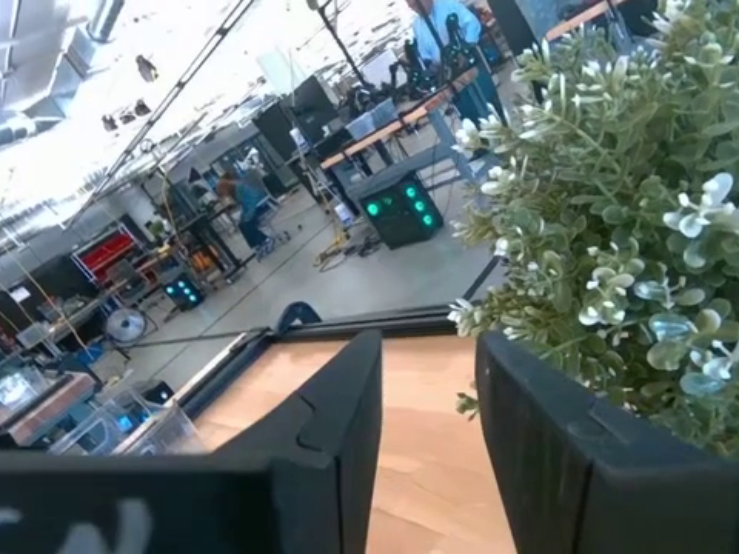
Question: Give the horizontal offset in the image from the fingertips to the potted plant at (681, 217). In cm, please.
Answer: Roughly 6.7 cm to the right for the potted plant at (681, 217).

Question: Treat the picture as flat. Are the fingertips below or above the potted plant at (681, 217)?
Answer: In the picture, the fingertips are below the potted plant at (681, 217).

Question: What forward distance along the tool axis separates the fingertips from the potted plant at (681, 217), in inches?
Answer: About 1.3 in, forward only.

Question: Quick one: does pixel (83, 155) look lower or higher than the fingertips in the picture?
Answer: Pixel (83, 155) is higher in the picture.

